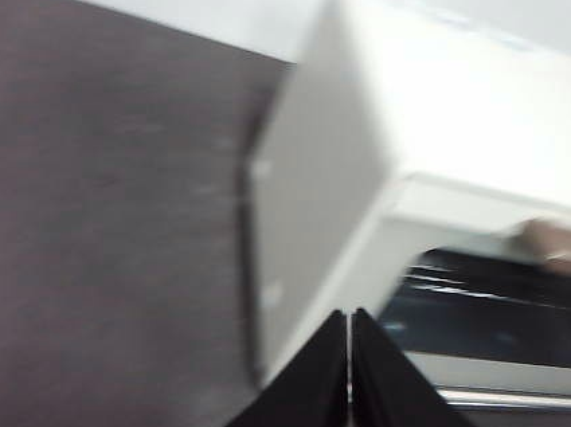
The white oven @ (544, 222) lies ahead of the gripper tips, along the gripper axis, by 17cm.
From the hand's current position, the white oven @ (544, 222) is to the right.
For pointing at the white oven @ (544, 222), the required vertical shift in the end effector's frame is down.
